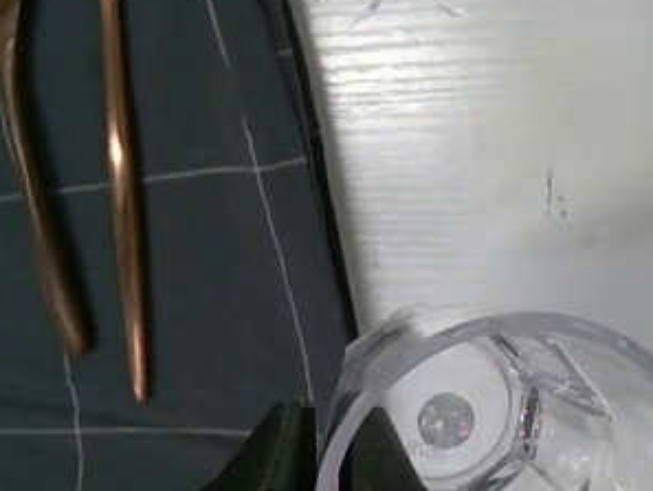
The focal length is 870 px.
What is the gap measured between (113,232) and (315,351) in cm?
7.9

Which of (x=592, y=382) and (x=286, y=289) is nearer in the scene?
(x=592, y=382)

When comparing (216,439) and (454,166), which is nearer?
(454,166)

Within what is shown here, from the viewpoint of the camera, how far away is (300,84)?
249 mm

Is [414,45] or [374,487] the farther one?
[414,45]

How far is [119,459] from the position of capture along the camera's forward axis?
12.09 inches

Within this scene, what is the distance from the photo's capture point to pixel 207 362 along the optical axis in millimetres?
287

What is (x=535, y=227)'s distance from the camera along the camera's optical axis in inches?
9.65

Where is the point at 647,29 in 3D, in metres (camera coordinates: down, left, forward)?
(-0.055, -0.083, 0.223)

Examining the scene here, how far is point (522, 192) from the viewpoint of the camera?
244mm

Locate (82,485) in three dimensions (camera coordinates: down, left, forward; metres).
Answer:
(0.088, 0.090, 0.315)

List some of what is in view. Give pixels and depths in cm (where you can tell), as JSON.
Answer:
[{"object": "glass", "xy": [566, 452]}, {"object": "spoon", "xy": [7, 75], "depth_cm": 27.9}]

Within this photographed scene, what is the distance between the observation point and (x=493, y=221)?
0.249 m

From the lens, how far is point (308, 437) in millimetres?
126

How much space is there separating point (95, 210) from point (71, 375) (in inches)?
2.48

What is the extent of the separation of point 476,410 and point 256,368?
0.349 feet

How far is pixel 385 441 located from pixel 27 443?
0.238 metres

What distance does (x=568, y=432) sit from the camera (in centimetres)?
17.7
